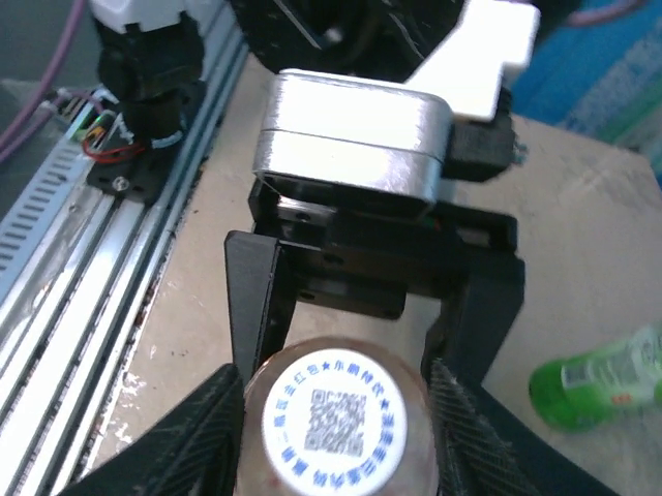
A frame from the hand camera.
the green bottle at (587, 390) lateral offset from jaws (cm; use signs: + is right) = 22.3
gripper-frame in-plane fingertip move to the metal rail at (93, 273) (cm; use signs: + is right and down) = (-22.5, 12.2)
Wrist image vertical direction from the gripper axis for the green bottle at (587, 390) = down
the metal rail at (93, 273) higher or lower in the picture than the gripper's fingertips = higher
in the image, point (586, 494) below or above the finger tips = below
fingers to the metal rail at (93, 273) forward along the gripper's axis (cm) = 24.6
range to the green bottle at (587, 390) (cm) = 35.6
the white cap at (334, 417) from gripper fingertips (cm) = 1.4
